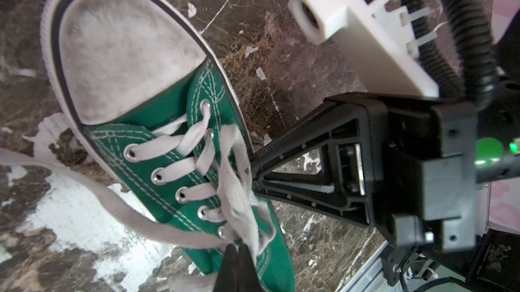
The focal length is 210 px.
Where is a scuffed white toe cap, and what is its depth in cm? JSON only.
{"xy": [128, 51], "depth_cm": 9.5}
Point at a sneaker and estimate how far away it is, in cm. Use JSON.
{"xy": [144, 92], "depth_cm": 10.0}
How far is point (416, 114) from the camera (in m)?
0.094
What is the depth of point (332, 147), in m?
0.123
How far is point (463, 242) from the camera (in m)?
0.089
